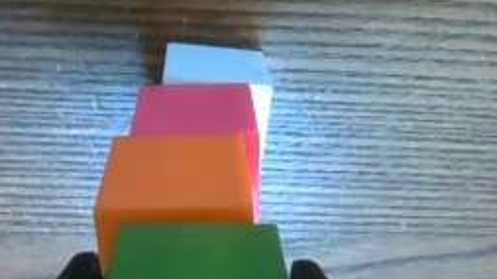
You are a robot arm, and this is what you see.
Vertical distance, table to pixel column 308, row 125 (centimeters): 0.0
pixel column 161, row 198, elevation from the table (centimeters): 7.8
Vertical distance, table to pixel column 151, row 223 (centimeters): 8.1
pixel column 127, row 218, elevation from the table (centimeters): 8.1
